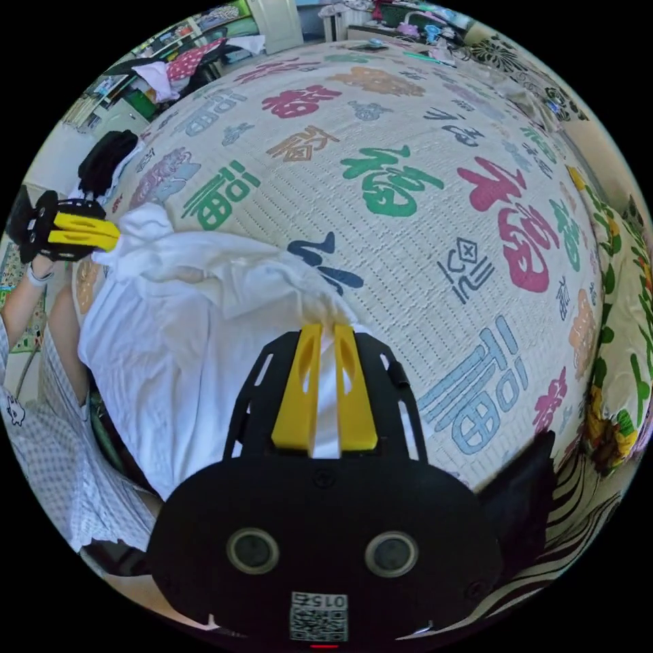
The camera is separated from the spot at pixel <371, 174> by 6.8 inches.
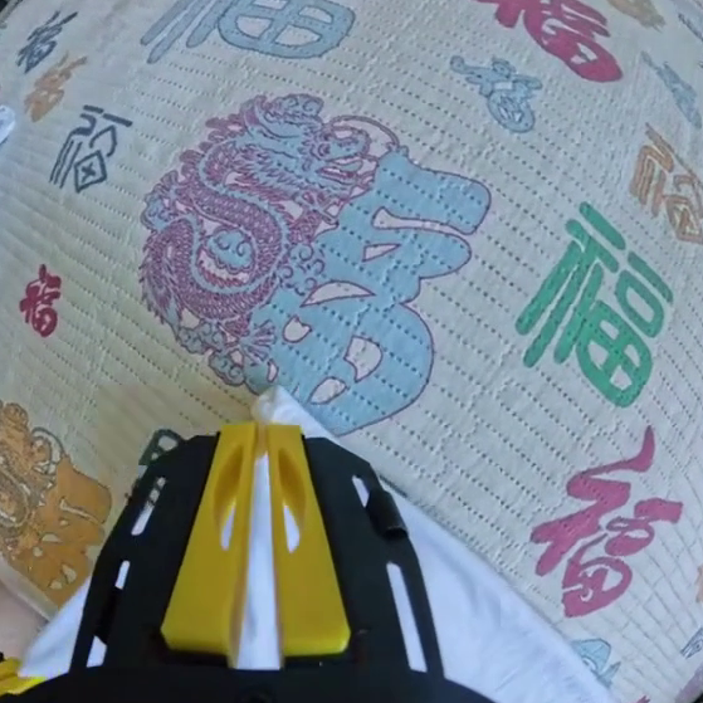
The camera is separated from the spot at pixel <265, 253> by 7.4 inches.
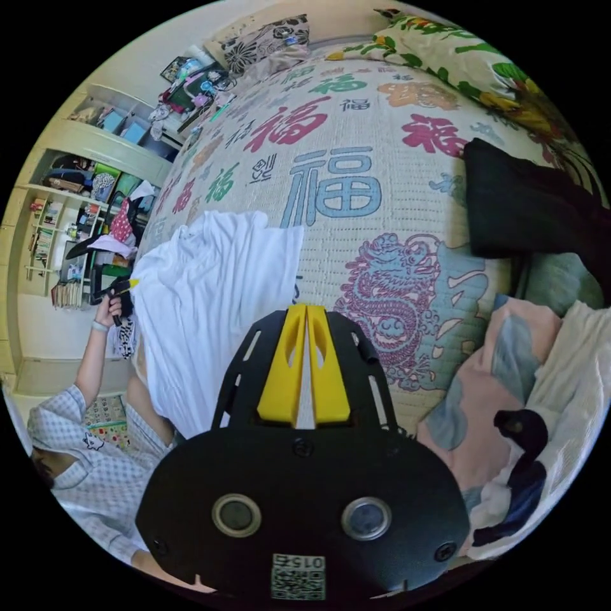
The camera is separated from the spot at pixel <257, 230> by 10.5 inches.
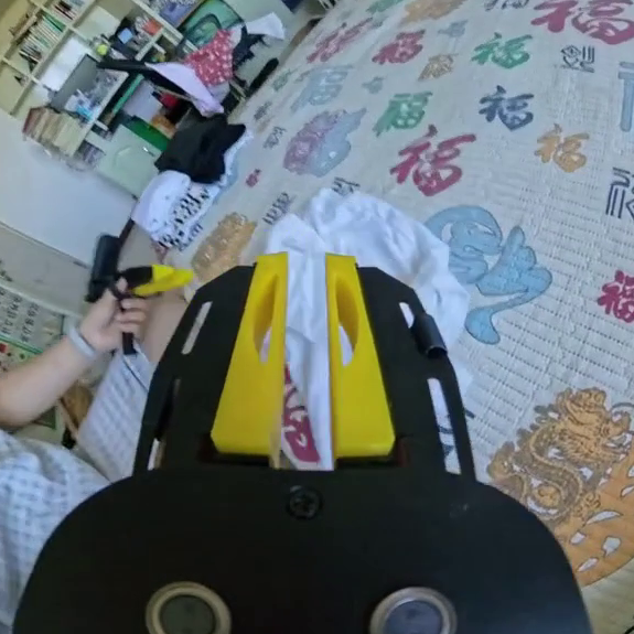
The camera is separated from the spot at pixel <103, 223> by 97.3 inches.
